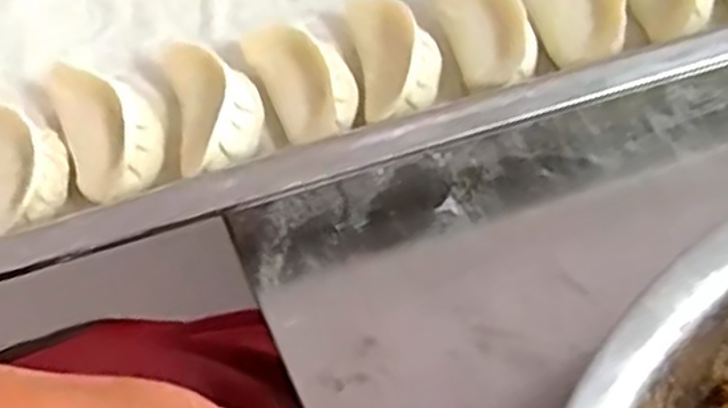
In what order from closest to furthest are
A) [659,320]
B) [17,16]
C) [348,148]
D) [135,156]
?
[659,320]
[348,148]
[135,156]
[17,16]

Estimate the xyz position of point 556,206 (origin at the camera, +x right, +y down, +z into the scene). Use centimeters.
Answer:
(7.1, 0.1, 33.3)

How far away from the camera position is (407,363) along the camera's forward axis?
30.6 cm

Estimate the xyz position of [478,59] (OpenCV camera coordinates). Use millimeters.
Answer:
(42, -53, 326)

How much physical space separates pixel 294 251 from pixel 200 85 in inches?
2.66

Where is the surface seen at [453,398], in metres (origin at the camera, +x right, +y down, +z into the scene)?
(0.030, 0.065, 0.304)

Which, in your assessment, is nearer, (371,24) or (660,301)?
(660,301)

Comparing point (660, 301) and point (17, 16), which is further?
point (17, 16)

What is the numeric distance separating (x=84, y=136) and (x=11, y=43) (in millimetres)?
65

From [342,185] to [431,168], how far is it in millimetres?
33

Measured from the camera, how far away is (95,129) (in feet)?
1.025

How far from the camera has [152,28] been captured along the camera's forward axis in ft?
1.136

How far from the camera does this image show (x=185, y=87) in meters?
0.321

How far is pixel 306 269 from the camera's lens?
1.049 feet

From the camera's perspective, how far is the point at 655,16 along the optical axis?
0.331 metres

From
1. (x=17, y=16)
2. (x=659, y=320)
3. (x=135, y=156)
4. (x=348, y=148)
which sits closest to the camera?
(x=659, y=320)

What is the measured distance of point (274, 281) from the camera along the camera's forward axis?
31.7 centimetres

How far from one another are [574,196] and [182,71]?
0.149 m

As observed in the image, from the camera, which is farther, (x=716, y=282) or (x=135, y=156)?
(x=135, y=156)

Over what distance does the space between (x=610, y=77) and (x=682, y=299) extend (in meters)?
0.091

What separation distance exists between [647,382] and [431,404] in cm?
9.5

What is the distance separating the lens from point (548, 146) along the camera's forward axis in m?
0.331

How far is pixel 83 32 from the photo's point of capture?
349 millimetres
